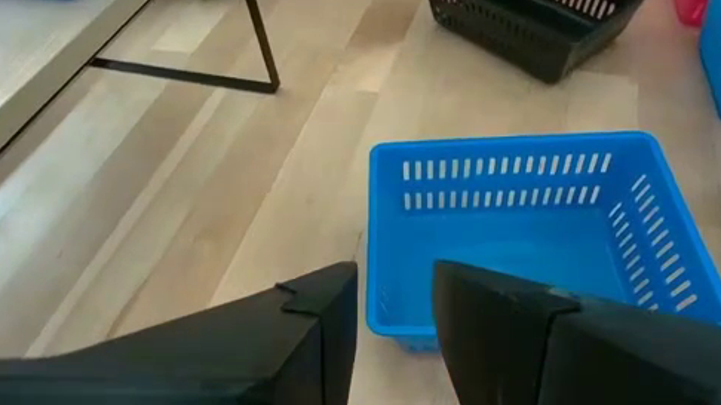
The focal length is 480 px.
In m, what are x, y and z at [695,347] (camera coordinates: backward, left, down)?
(-0.050, -0.034, 0.015)

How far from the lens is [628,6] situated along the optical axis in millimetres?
390

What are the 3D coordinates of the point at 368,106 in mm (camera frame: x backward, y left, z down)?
(-424, -7, -85)

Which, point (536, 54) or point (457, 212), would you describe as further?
point (536, 54)

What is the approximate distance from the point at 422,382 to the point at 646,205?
165mm

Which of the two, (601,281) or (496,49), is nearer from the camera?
(601,281)

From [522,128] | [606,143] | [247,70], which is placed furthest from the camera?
[247,70]

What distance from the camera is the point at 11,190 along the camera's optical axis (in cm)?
38.9

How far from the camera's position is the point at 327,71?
45.7cm

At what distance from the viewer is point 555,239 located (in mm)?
318

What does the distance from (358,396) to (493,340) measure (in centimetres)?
22.2

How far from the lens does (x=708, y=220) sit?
0.32 m

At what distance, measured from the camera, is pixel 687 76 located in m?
0.41

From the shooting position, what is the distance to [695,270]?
235 millimetres

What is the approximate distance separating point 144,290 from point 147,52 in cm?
29.4

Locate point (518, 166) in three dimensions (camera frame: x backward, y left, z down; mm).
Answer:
(-309, -100, -23)

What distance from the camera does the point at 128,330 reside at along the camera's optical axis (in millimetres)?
303

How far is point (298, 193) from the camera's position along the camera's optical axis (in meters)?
0.37

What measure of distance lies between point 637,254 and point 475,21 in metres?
0.25

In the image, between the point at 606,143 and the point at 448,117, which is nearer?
the point at 606,143

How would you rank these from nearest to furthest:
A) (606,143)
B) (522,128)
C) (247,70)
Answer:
(606,143)
(522,128)
(247,70)

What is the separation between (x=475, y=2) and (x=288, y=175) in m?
0.22

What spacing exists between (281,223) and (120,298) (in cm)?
12.1
